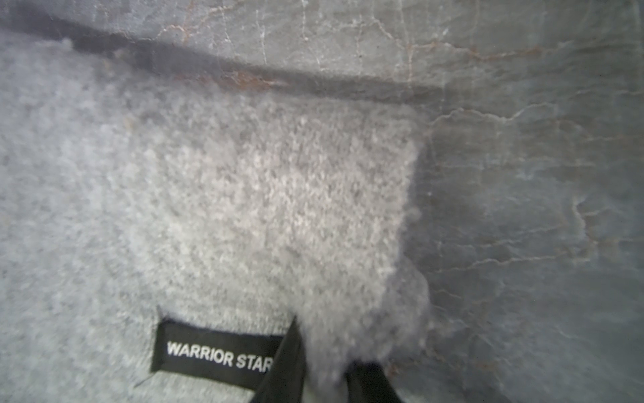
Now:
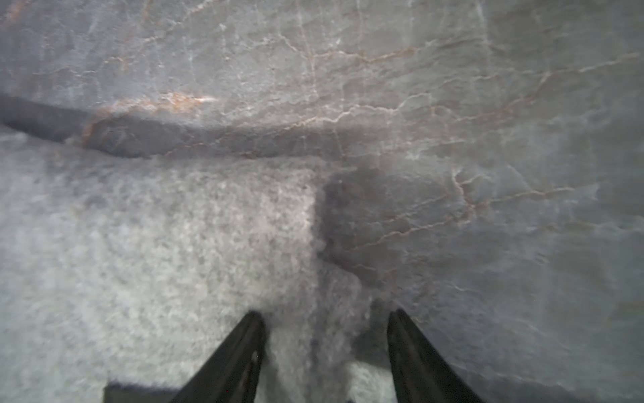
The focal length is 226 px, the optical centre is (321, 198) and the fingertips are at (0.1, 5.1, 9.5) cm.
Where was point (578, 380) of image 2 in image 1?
out of view
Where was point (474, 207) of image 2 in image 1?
[596, 243]
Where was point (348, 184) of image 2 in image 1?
[439, 198]
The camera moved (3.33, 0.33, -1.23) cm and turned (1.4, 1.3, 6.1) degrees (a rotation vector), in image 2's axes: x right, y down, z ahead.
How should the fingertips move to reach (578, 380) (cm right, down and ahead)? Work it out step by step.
Match in image 1: out of view, so can't triangulate
Depth by eye ~ 8.6 cm
Right of the camera ~ 9.8 cm
Down from the camera ~ 6.5 cm
Offset = (right, down, depth) - fingertips = (9.8, 6.5, 8.6) - (0.1, 5.1, 9.5) = (9.7, 1.4, -0.9) cm
Is that point where the fingertips would close? no
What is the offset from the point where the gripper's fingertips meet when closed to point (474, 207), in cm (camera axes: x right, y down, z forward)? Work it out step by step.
Match in image 1: (596, 243)
Lens distortion: small
Without the rotation = (596, 243) rotated by (-1.4, -1.3, -6.1) degrees = (588, 219)
Shift in x = 588 - 474 = 114 px
Pixels from centre = 588 - 321 = 267 px
Depth = (focal length * move right - pixels from centre * move ahead) / shift = (226 * 3.33 - 267 * (-1.23)) / 114 = (752.58 - (-328.41)) / 114 = 1080.99 / 114 = 9.5 cm
Right of the camera = (x - centre x) * depth / focal length = (474 - 321) * 9.5 / 226 = 6.4 cm
Down from the camera = (y - centre y) * depth / focal length = (207 - 198) * 9.5 / 226 = 0.4 cm
Offset = (right, down, depth) - fingertips = (6.4, 0.4, 9.5) - (0.1, 5.1, 9.5) = (6.3, -4.7, 0.0) cm
Is that point where the fingertips would close? no
